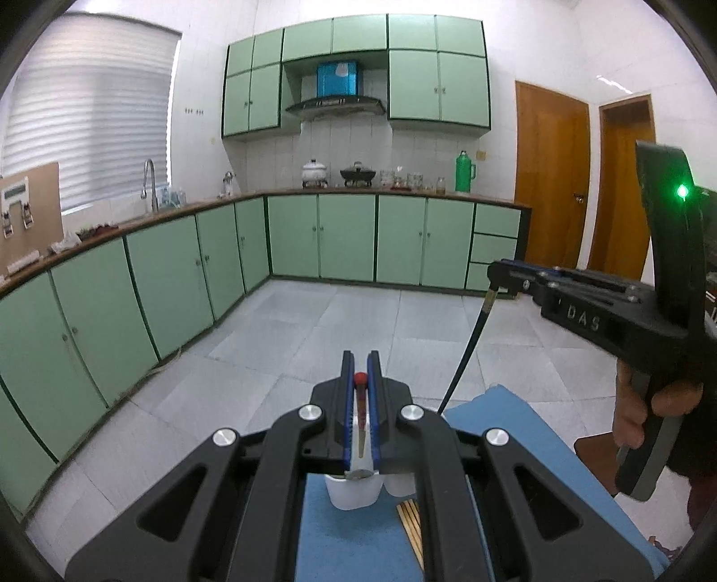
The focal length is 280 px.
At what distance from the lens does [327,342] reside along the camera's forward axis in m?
1.555

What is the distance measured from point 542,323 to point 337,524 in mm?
2003

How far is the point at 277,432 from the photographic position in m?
0.064

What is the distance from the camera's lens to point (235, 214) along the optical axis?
1.778 metres

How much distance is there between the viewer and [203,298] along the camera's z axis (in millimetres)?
1514

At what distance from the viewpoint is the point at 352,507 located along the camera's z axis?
27.9 cm

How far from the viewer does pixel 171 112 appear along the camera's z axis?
140.4 cm

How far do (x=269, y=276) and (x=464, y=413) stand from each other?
2.312 m

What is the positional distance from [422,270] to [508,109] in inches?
70.85

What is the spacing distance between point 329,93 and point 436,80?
0.910 meters

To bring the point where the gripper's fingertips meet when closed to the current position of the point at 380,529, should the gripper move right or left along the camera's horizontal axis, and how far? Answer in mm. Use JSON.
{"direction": "right", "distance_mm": 27}

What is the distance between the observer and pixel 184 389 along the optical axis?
1.094 meters

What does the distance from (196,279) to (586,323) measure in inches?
67.80

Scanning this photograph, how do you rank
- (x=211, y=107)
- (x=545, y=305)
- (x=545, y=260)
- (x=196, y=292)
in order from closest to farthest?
(x=545, y=305), (x=196, y=292), (x=211, y=107), (x=545, y=260)

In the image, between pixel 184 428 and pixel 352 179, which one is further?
pixel 352 179

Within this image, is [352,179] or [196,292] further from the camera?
[352,179]

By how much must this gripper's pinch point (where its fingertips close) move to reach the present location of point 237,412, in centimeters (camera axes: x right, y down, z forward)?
(-52.5, 47.4, 89.4)

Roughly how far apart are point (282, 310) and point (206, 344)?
0.603 meters

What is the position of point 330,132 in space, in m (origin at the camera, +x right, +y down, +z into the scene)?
(-0.287, -1.553, 2.324)

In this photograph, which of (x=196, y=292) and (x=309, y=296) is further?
(x=309, y=296)

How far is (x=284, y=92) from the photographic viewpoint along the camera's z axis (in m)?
1.895

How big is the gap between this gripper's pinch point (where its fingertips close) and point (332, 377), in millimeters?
1214

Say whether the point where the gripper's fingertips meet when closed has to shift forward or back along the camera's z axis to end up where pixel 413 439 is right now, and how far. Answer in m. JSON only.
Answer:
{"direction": "back", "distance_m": 0.063}

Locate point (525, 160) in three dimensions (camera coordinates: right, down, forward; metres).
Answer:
(1.563, -1.260, 2.035)

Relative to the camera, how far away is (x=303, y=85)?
213.6 centimetres

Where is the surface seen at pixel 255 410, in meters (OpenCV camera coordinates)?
(-0.446, 0.501, 1.045)

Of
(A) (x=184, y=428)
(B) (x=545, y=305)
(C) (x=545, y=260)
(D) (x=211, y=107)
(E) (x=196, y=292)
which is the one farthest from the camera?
(C) (x=545, y=260)
